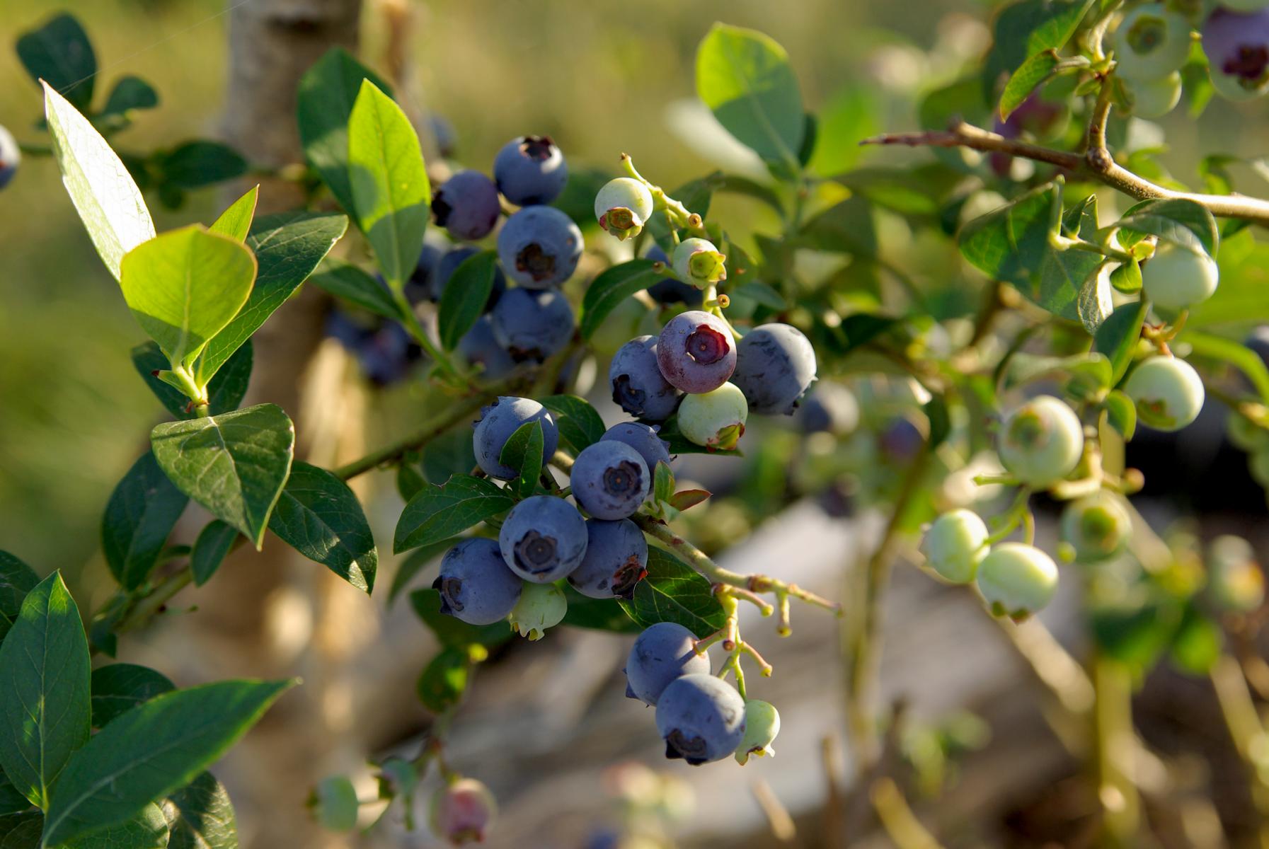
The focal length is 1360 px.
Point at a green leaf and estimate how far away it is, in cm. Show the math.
Position in the image: (388, 182)
Edge pixels: (368, 80), (404, 283)
Size in the image = √((404 - 368)² + (283 - 80)²) = 206 px
True size ≈ 3.8 cm
Depth = focal length · true size / size in the image = 1360 · 3.8 / 206 = 25.1 cm
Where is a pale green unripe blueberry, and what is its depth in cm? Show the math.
Position in the image: (1041, 442)
Edge pixels: (1022, 481), (1061, 401)
Size in the image = √((1061 - 1022)² + (481 - 401)²) = 89 px
True size ≈ 1.5 cm
Depth = focal length · true size / size in the image = 1360 · 1.5 / 89 = 22.9 cm
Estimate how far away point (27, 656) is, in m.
0.208
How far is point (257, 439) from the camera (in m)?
0.203
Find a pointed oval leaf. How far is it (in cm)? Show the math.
Position in the image: (98, 184)
Edge pixels: (47, 85), (128, 250)
Size in the image = √((128 - 47)² + (250 - 85)²) = 184 px
True size ≈ 2.8 cm
Depth = focal length · true size / size in the image = 1360 · 2.8 / 184 = 20.7 cm
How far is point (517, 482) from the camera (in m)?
0.215
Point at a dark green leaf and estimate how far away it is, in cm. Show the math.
Position in the image: (230, 463)
Edge pixels: (150, 436), (286, 481)
Size in the image = √((286 - 150)² + (481 - 436)²) = 143 px
True size ≈ 2.1 cm
Depth = focal length · true size / size in the image = 1360 · 2.1 / 143 = 20.0 cm
